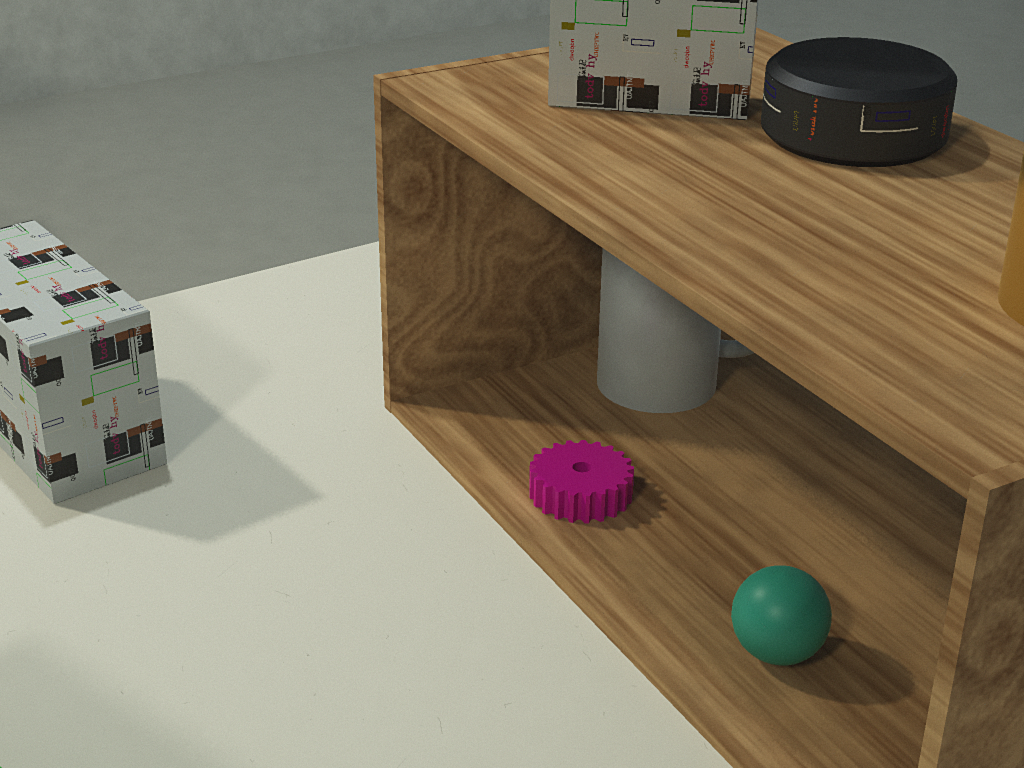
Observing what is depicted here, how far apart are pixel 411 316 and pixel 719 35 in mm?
238

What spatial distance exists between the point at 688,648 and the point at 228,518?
24.6 centimetres

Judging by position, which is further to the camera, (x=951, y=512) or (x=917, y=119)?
(x=951, y=512)

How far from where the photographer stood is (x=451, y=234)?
849mm

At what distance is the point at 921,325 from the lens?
1.830 ft

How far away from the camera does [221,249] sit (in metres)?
3.178

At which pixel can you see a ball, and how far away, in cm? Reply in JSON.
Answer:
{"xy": [781, 615], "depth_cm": 65.7}

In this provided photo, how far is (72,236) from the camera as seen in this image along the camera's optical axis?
3.225 m

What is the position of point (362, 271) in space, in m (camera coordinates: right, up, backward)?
(-0.099, 0.075, -1.042)

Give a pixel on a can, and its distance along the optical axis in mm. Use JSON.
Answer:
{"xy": [858, 101], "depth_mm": 672}

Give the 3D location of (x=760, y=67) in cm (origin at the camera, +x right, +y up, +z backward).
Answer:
(12.8, 16.4, -81.0)

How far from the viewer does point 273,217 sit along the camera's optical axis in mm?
3321

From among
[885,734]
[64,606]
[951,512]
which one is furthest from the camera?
[951,512]

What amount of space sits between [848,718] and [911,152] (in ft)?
0.806

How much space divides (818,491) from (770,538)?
52mm

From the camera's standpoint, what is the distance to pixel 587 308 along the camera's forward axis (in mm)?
919

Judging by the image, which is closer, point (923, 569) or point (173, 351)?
point (923, 569)

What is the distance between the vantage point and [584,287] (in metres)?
0.911

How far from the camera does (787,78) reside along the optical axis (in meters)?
0.692
